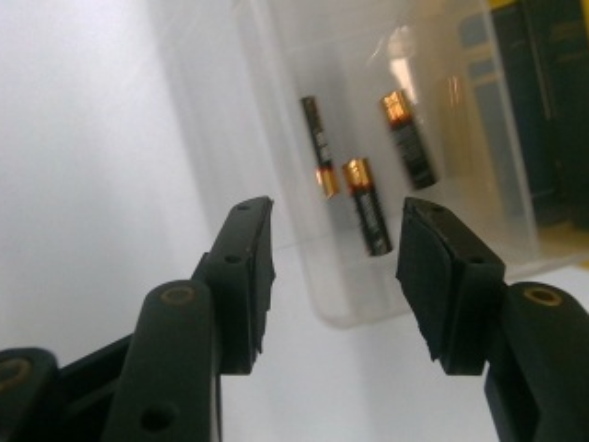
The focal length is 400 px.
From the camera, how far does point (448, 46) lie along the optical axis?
202 millimetres

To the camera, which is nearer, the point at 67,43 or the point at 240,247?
the point at 240,247

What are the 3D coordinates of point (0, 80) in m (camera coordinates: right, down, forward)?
(-0.155, -0.074, 0.214)

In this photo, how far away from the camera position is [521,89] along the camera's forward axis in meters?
0.21

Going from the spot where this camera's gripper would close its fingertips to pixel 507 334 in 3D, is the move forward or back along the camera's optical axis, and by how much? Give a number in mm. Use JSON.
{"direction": "back", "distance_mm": 44}

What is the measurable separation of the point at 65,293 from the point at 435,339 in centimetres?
21.3

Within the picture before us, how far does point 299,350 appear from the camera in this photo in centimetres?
24.0

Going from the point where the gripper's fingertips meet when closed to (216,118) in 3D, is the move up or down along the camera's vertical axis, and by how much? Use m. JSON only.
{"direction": "up", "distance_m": 0.063}

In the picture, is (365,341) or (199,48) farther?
(365,341)

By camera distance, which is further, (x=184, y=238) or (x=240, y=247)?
(x=184, y=238)

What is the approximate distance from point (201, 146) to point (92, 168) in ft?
0.20

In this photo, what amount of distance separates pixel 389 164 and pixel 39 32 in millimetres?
202

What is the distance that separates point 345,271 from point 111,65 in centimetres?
17.3

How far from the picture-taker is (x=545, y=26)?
0.655 feet

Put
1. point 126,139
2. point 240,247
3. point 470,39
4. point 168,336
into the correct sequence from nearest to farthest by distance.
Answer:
point 168,336
point 240,247
point 470,39
point 126,139

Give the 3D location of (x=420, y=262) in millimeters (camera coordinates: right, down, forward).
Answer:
(30, 10, 94)

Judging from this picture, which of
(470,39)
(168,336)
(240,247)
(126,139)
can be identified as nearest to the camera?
(168,336)

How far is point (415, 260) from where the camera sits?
0.10m

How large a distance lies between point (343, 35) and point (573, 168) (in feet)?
0.46

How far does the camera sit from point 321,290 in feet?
0.78

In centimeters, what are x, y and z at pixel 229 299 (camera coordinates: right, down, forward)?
(-1.2, 1.5, 7.6)

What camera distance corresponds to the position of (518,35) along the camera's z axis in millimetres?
206

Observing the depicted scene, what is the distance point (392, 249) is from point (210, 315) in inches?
6.82

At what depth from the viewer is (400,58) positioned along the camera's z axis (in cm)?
22.6

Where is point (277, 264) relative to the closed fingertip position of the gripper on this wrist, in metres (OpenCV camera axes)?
(-0.022, 0.019, 0.121)

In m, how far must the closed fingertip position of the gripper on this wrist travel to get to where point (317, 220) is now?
0.12

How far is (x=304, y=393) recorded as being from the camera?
242 millimetres
